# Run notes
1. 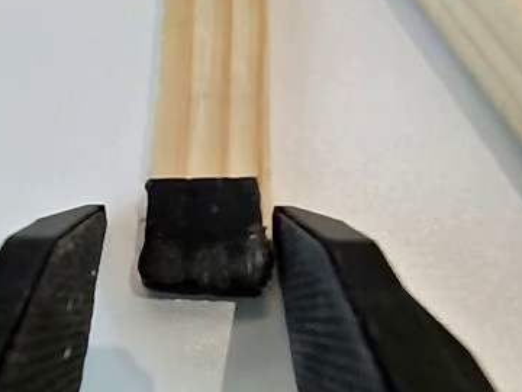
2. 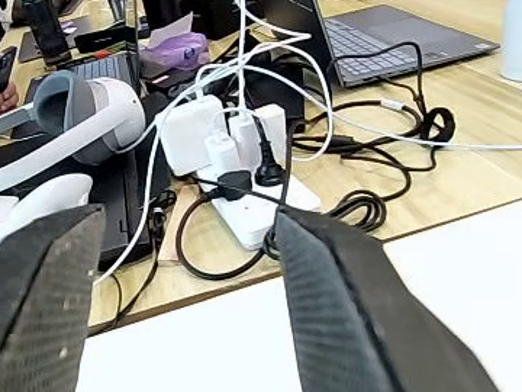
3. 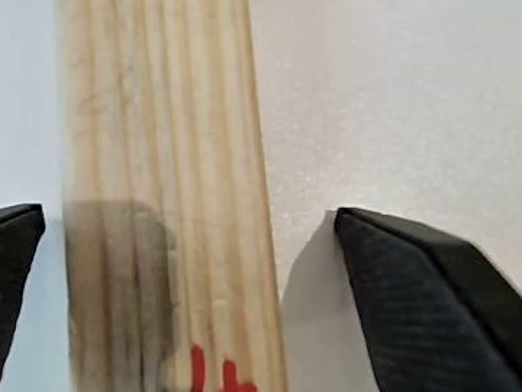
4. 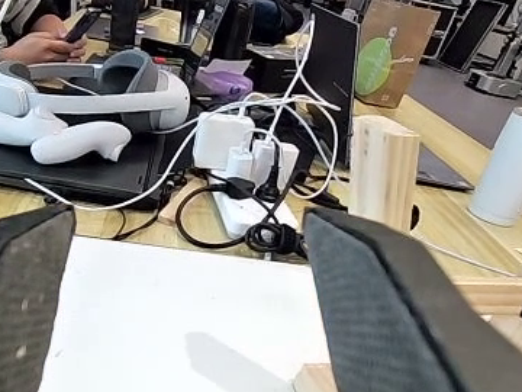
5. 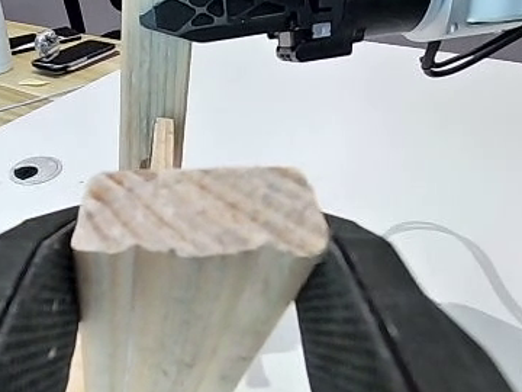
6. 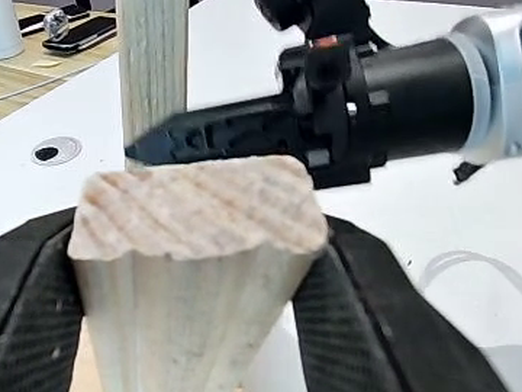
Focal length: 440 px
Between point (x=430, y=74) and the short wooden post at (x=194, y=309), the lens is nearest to the short wooden post at (x=194, y=309).
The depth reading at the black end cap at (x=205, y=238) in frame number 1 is 9.2 cm.
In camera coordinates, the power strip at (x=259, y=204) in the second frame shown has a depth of 41.7 cm.
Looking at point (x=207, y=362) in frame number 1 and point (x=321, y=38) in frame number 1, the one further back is point (x=321, y=38) in frame number 1.
